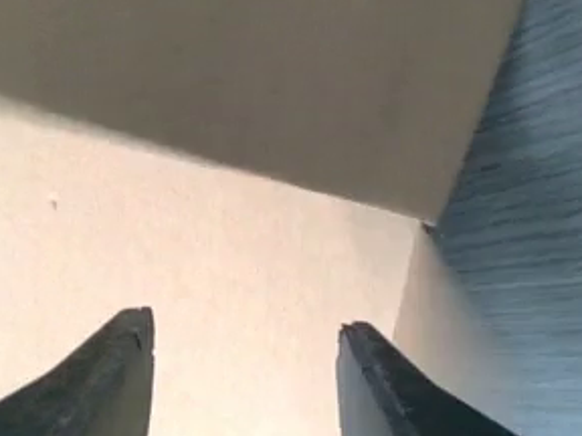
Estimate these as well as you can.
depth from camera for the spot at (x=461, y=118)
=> About 19.4 centimeters
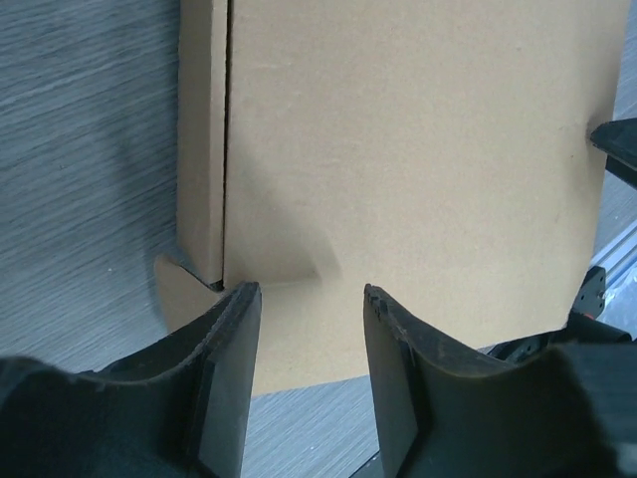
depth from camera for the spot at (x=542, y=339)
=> About 40.8 centimeters
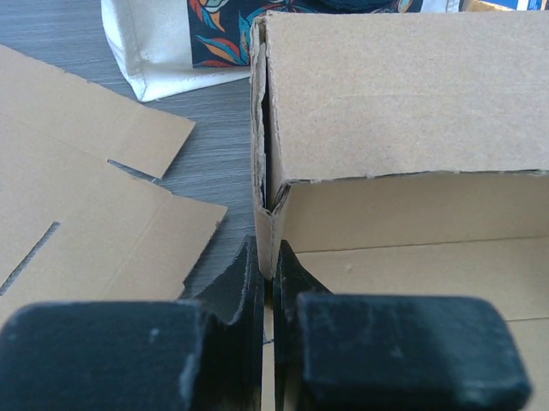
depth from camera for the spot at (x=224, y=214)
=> About 25.7 centimeters
